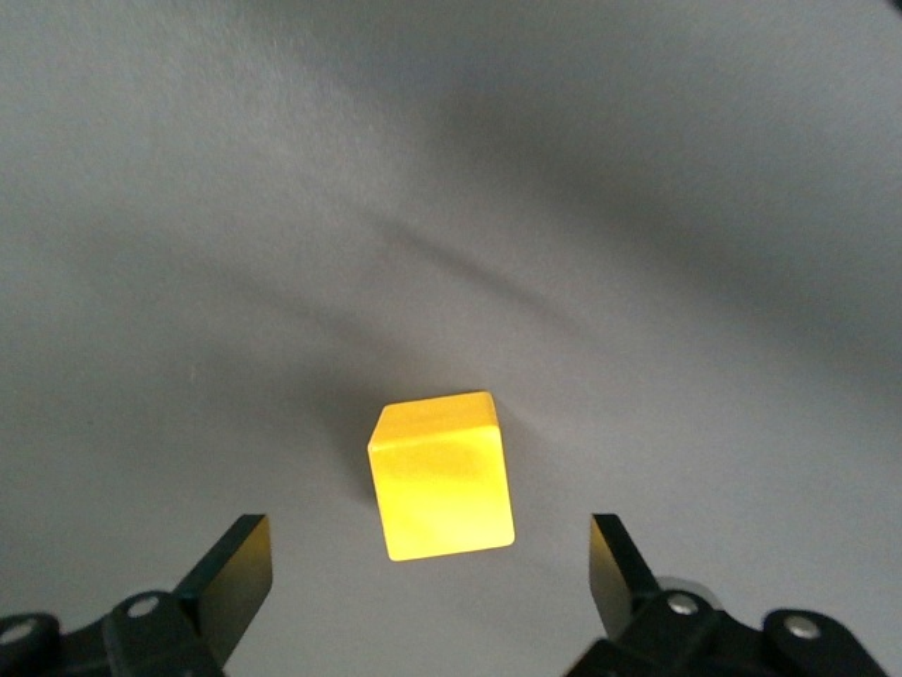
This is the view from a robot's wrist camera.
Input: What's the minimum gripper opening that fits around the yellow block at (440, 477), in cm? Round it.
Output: 5 cm.
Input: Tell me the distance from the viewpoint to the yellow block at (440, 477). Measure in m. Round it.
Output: 0.21 m.
